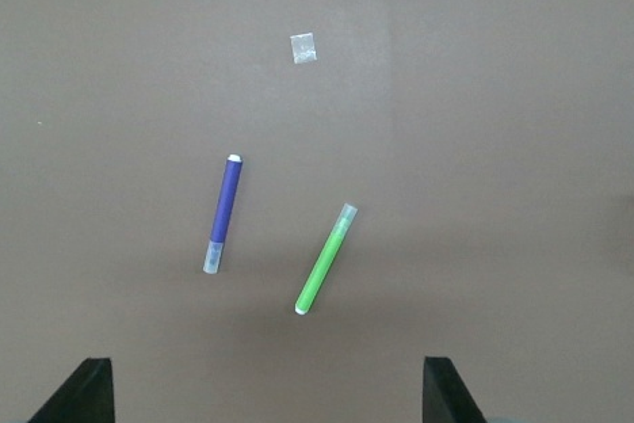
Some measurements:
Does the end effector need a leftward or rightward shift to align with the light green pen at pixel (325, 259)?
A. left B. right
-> B
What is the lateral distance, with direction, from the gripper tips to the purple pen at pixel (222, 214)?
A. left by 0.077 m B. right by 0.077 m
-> A
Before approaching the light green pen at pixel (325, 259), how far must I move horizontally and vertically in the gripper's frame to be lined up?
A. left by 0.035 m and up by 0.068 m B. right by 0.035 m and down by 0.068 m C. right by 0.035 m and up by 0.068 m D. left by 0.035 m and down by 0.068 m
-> B
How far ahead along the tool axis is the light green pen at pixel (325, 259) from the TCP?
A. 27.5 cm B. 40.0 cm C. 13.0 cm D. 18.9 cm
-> B
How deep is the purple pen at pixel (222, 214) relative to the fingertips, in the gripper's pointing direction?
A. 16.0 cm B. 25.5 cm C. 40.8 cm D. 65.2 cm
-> C
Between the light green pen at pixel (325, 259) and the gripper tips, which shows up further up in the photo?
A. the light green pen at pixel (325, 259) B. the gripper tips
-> A
